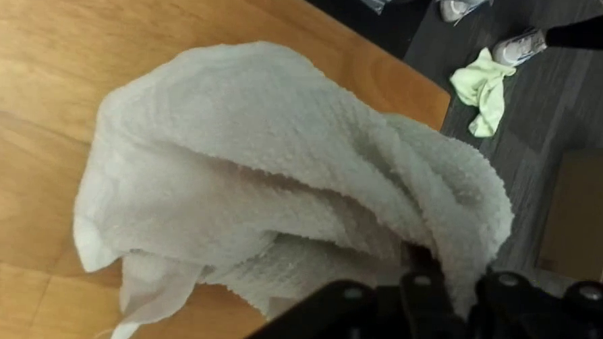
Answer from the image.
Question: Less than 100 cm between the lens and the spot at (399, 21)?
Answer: Yes

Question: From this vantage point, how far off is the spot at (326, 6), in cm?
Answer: 44.0 cm from the camera.

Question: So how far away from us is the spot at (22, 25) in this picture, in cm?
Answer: 27.8 cm or so.

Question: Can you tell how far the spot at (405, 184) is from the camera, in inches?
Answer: 5.9 in from the camera.

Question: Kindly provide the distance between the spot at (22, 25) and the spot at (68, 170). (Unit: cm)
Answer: About 7.9 cm apart.

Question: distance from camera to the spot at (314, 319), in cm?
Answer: Maybe 10.8 cm.

